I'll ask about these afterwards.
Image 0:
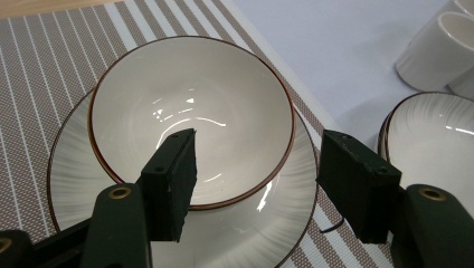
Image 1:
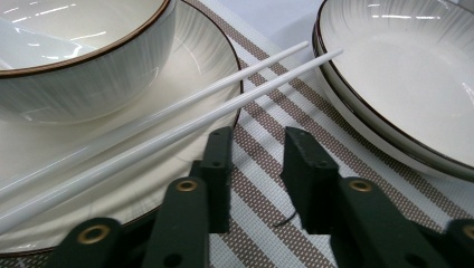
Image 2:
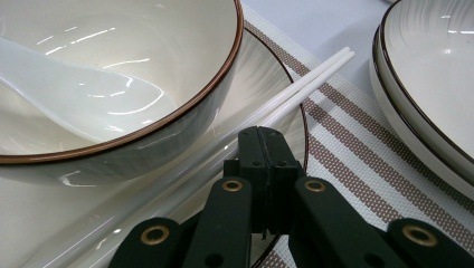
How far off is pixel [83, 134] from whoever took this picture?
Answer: 10 cm
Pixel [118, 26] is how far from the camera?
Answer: 13 cm
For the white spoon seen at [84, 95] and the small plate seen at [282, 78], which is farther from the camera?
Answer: the small plate
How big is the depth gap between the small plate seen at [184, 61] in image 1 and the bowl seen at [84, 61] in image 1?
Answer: 9 cm
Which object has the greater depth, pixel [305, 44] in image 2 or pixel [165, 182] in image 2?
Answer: pixel [305, 44] in image 2
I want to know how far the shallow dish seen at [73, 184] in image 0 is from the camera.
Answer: 15 cm
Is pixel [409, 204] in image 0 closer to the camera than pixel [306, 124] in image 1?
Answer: yes
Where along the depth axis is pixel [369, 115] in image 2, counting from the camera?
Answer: 17 cm
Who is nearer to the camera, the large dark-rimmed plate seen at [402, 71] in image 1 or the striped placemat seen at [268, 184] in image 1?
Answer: the striped placemat
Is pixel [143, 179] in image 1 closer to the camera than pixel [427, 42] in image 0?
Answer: yes
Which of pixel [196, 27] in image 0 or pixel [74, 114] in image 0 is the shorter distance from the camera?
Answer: pixel [74, 114] in image 0
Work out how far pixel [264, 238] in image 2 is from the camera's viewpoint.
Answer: 8 cm
